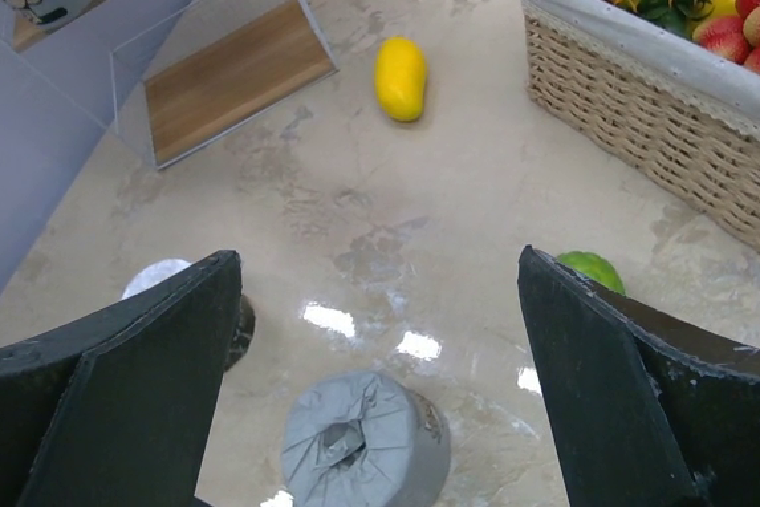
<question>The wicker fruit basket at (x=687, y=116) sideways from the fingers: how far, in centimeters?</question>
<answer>24.6 cm right, more or less.</answer>
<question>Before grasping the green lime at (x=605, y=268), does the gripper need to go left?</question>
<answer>no</answer>
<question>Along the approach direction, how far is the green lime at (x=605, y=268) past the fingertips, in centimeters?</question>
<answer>14.6 cm.</answer>
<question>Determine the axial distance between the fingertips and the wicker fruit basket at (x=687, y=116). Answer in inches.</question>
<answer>About 9.2 in along the axis.</answer>
